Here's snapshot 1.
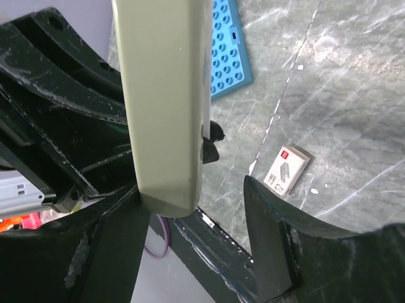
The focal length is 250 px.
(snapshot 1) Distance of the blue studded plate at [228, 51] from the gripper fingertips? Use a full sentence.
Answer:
The separation between the fingertips and the blue studded plate at [228, 51] measures 24.0 cm.
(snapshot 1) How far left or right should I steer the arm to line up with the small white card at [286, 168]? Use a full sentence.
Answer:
The lateral shift required before the jaws line up with the small white card at [286, 168] is 9.6 cm right.
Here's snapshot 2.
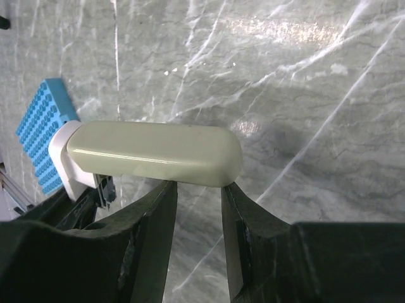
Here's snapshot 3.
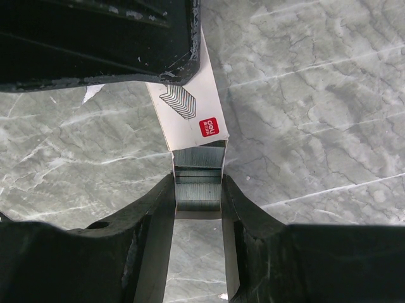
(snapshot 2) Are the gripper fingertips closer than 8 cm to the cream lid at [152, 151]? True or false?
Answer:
true
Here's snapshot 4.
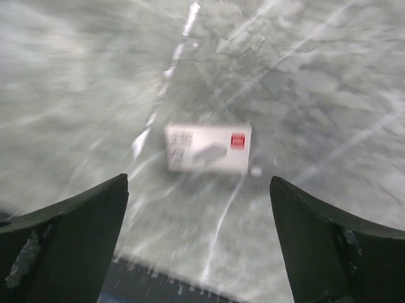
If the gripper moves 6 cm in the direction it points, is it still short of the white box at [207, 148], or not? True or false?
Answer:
false
